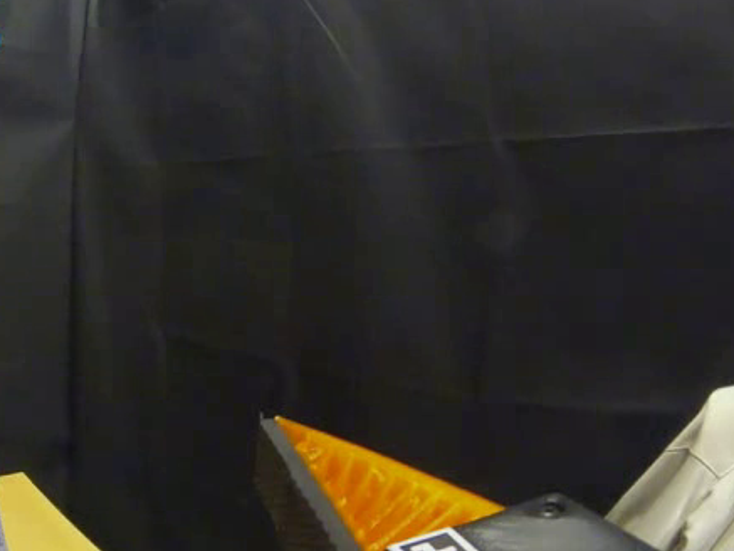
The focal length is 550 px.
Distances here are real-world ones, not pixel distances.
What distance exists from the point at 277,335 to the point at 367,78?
38.8cm

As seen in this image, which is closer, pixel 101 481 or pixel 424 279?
pixel 424 279

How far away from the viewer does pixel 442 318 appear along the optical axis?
615 mm

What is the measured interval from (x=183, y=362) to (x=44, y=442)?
421mm

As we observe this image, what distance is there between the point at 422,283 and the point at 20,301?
0.71 meters

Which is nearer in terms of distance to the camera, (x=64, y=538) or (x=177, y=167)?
(x=64, y=538)

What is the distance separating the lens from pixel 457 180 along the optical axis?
1.940ft

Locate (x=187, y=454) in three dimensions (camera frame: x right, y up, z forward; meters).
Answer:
(-0.262, -0.340, 0.817)

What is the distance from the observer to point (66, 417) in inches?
37.12

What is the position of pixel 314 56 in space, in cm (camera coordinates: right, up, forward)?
(-5.0, 31.5, 65.0)

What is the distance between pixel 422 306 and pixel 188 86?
514 millimetres

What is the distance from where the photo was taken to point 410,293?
629 millimetres

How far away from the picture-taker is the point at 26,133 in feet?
2.60

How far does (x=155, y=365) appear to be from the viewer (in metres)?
0.83

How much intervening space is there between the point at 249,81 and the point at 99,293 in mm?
512

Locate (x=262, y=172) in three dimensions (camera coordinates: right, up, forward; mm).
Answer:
(-138, 157, 707)

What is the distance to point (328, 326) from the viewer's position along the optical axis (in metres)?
0.68

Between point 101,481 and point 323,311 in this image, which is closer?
point 323,311

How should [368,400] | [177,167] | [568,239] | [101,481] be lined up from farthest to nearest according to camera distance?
[101,481], [177,167], [368,400], [568,239]

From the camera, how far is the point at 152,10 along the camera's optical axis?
77.9 centimetres

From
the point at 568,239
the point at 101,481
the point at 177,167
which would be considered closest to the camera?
the point at 568,239

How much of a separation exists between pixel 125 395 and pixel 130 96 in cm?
61.1

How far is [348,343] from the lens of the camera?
2.197ft
